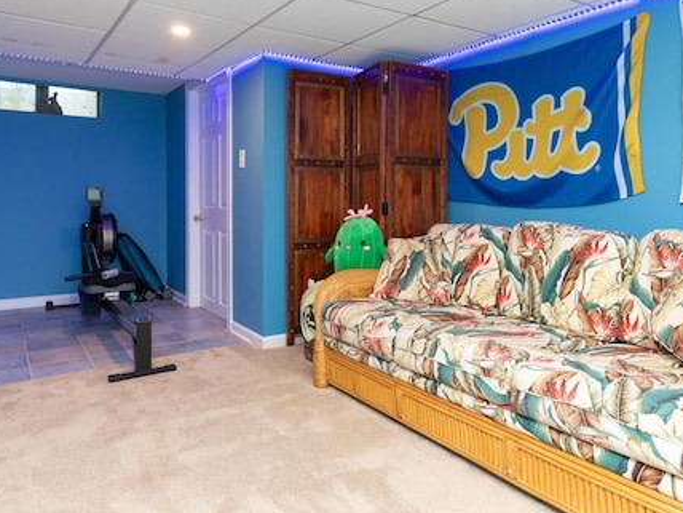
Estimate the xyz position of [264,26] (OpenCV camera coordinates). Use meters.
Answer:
(-0.49, -1.45, 3.43)

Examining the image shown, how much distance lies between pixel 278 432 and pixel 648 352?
5.55ft

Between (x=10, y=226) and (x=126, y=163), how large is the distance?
4.26 ft

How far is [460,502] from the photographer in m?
2.06

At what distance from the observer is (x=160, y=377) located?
3594 millimetres

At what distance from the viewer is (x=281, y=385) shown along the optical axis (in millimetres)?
3393

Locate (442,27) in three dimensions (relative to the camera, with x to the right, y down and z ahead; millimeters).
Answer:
(648, -1456, 3389)

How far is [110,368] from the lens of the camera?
3804mm

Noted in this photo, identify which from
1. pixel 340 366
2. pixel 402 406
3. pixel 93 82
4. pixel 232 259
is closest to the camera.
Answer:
pixel 402 406

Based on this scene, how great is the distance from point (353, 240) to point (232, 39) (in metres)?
1.61

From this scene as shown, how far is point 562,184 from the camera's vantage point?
320cm

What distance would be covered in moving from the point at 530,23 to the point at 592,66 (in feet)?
1.65

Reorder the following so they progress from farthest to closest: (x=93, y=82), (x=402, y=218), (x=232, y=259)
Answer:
(x=93, y=82), (x=232, y=259), (x=402, y=218)

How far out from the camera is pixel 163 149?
6.50m

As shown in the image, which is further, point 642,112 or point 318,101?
point 318,101

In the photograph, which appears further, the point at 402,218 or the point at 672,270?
the point at 402,218

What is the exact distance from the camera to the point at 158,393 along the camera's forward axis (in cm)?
330

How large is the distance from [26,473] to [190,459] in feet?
2.11

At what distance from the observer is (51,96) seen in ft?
19.1

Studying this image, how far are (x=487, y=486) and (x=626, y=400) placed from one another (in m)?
0.73

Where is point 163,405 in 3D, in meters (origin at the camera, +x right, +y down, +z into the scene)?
(-0.97, 0.81, 3.12)

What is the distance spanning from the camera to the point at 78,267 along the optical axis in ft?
20.0
